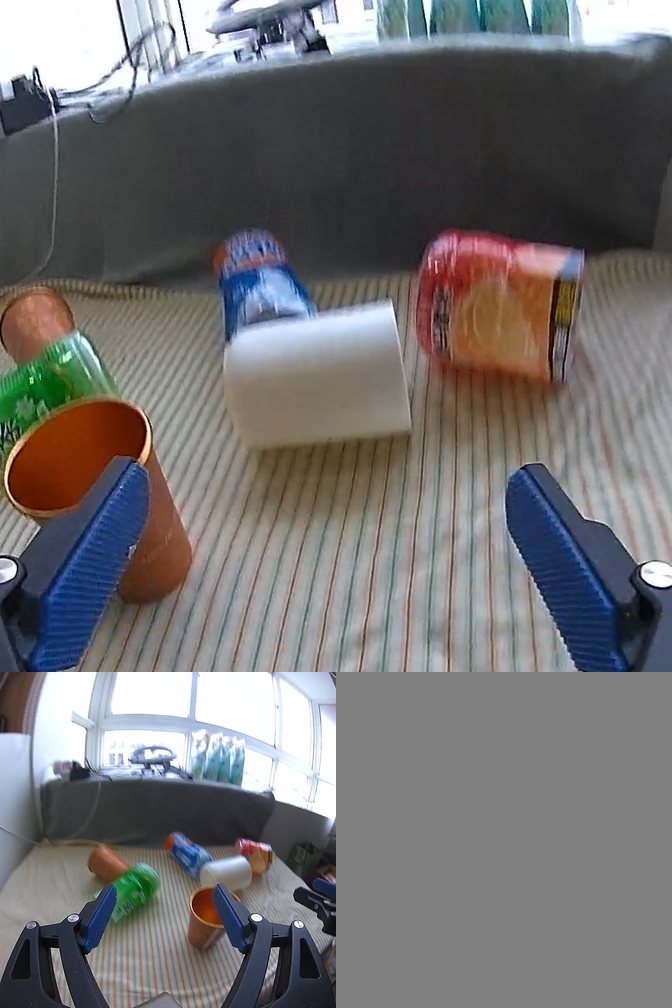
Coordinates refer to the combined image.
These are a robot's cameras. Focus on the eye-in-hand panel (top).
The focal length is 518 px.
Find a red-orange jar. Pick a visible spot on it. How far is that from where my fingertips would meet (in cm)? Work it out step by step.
Where the fingertips would meet: pixel (328, 471), depth ~ 12.9 cm
Red-orange jar: pixel (501, 315), depth ~ 28.0 cm
Ahead = object depth - fingertip depth = 28.0 - 12.9 = 15.1 cm
Right of the fingertips ~ 9.9 cm
Down from the fingertips ~ -4.4 cm
Total distance = sqrt(ahead**2 + right**2 + down**2) = sqrt(15.1**2 + 9.9**2 + (-4.4)**2) = 18.6 cm
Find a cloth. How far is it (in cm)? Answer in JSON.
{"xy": [363, 621], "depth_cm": 20.0}
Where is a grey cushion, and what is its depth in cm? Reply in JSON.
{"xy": [321, 152], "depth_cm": 45.4}
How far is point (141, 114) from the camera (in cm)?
45.9
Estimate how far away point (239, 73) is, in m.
0.433
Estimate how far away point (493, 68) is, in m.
0.384
